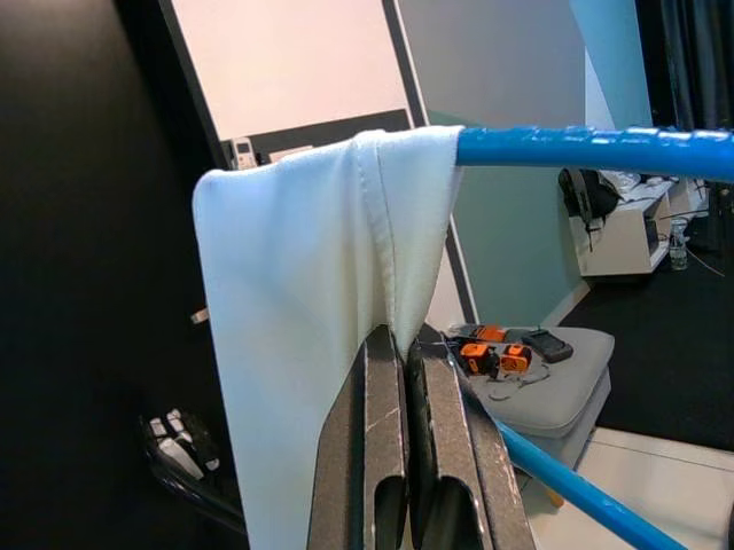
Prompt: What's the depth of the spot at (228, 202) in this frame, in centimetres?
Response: Estimated at 13 cm.

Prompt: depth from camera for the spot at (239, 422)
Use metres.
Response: Approximately 0.14 m.

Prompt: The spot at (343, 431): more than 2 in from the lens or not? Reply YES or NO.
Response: YES

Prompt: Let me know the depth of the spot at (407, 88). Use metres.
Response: Approximately 1.40 m.

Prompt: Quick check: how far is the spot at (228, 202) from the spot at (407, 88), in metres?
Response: Approximately 1.38 m.

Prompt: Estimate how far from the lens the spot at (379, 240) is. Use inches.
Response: The camera is 4 in from the spot at (379, 240).

